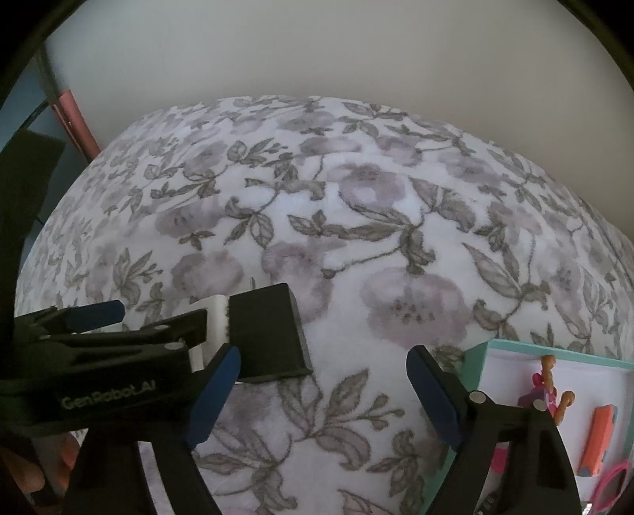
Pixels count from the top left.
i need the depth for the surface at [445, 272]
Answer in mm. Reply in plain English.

The camera is 160 millimetres from the surface at [445, 272].

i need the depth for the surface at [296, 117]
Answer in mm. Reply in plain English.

The camera is 276 millimetres from the surface at [296, 117].

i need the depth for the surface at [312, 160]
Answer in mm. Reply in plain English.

The camera is 224 millimetres from the surface at [312, 160].

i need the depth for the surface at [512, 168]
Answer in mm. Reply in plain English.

The camera is 212 millimetres from the surface at [512, 168].

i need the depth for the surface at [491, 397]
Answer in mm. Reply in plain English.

The camera is 116 millimetres from the surface at [491, 397].

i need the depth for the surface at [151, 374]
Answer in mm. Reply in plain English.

The camera is 62 millimetres from the surface at [151, 374].

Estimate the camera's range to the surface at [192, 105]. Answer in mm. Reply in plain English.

It's about 379 millimetres away.

